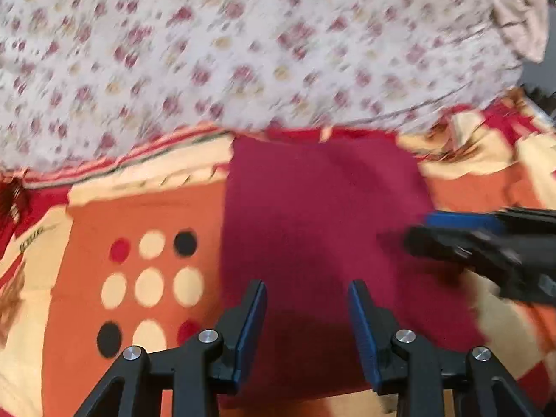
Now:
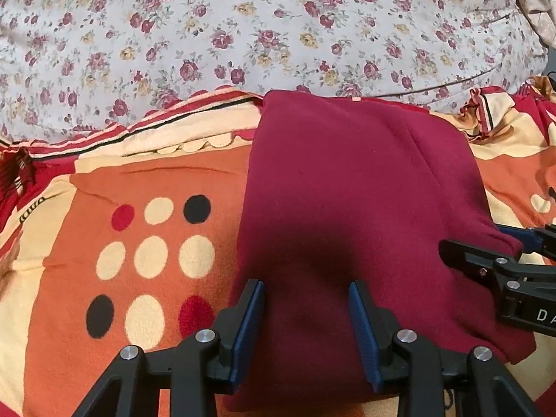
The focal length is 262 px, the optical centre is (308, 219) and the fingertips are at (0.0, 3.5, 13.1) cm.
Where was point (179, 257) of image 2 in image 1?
[174, 287]
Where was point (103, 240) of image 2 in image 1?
[104, 271]
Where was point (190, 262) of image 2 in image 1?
[184, 291]
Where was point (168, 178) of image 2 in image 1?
[157, 213]
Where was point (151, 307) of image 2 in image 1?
[154, 331]
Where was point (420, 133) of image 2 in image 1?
[386, 161]
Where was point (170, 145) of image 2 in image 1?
[156, 178]
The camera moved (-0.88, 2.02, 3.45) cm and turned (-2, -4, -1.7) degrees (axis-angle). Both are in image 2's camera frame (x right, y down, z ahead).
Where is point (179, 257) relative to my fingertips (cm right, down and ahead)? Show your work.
Same point in image 1: (174, 287)
Lens distortion: too large to triangulate
Depth by eye: about 17.2 cm
Right of the camera: about -9.4 cm
Down from the camera: about 2.7 cm
Offset = (right, down, depth) - fingertips = (-9.4, 2.7, 17.2) - (0.0, 3.5, 13.1) = (-9.4, -0.8, 4.1) cm
Between the fingers? no
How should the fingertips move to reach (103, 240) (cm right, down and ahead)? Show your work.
Same point in image 1: (104, 271)
Lens distortion: too large to triangulate
Depth by eye: about 17.2 cm
Right of the camera: about -17.5 cm
Down from the camera: about 1.7 cm
Offset = (right, down, depth) - fingertips = (-17.5, 1.7, 17.2) - (0.0, 3.5, 13.1) = (-17.5, -1.8, 4.1) cm
Between the fingers? no
